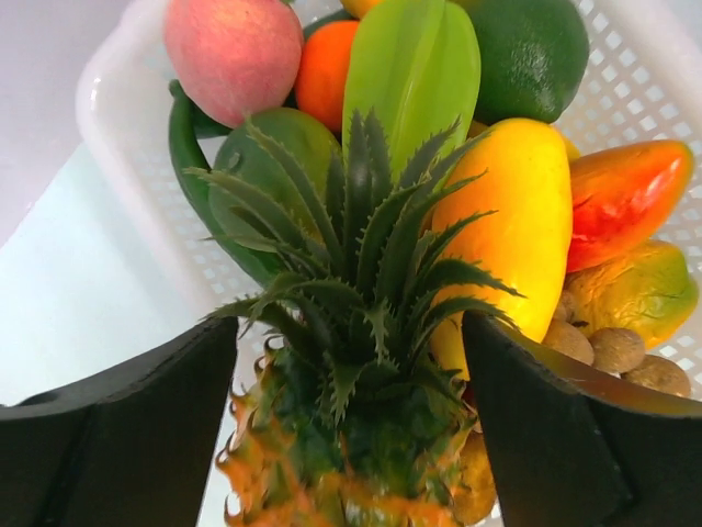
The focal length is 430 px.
Question: Locate a round dark-green fruit with one point.
Answer: (527,56)

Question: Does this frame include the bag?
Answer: no

Question: Locate a white plastic tray with one point.
Answer: (122,144)

Question: Estimate how far from the lens the smooth yellow mango at (527,210) is. In metres, please. No need to be exact.
Answer: about 0.17 m

Question: farther from camera: the toy pineapple at (362,331) or the spot at pixel (444,42)?
Answer: the spot at pixel (444,42)

